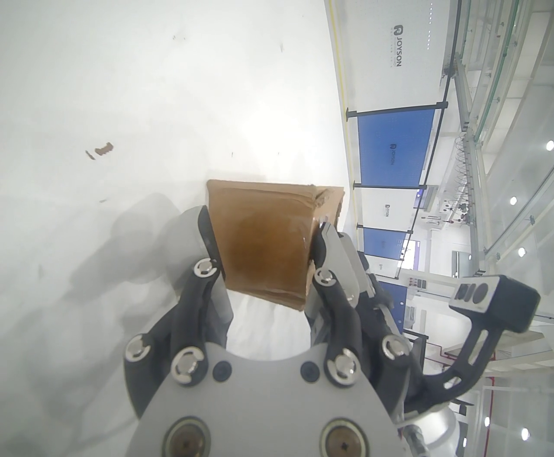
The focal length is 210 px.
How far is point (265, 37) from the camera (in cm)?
18.2
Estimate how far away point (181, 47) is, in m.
0.117
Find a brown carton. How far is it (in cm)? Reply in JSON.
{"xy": [264, 226], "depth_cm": 11.5}
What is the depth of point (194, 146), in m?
0.136
